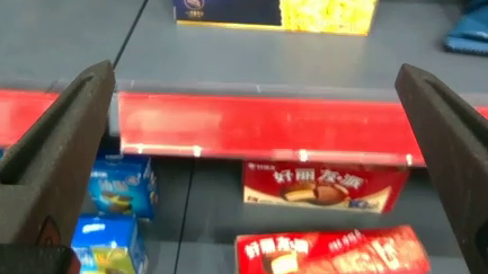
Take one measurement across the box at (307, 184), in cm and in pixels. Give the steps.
Actual size ≈ 26.9 cm
Opposite edges: (243, 180), (400, 190)
Apparent size = √((400 − 243)² + (190 − 180)²) = 157 px
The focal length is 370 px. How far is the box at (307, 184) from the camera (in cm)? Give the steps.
Depth = focal length × actual size ÷ apparent size = 370 × 26.9 ÷ 157 = 63.4 cm
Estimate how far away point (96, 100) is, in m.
0.11
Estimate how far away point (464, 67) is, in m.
0.29
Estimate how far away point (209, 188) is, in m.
0.68
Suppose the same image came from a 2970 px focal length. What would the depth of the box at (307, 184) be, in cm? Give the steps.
Depth = focal length × actual size ÷ apparent size = 2970 × 26.9 ÷ 157 = 508.9 cm
